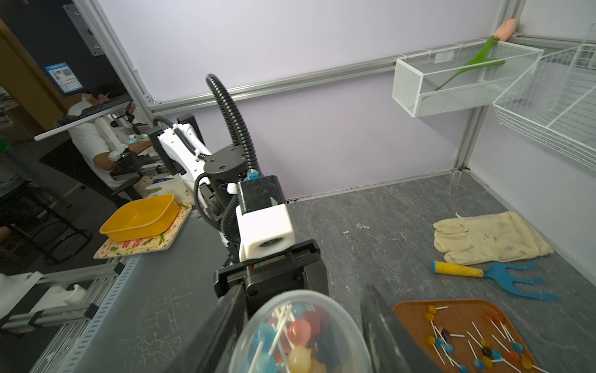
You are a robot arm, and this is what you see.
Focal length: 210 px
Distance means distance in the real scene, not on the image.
the spot at pixel <192, 167> → the spot at pixel <230, 333> length - 31.7 cm
line length the tray @ <413, 319> to the spot at pixel <313, 235> - 31.4 cm
the tray @ <413, 319> distance to camera - 44.7 cm
camera range to the spot at pixel <192, 167> - 34.7 cm
deeper of the spot at pixel <230, 333> and the spot at pixel <542, 64> - the spot at pixel <542, 64>
the spot at pixel <511, 24> range from camera - 53.3 cm
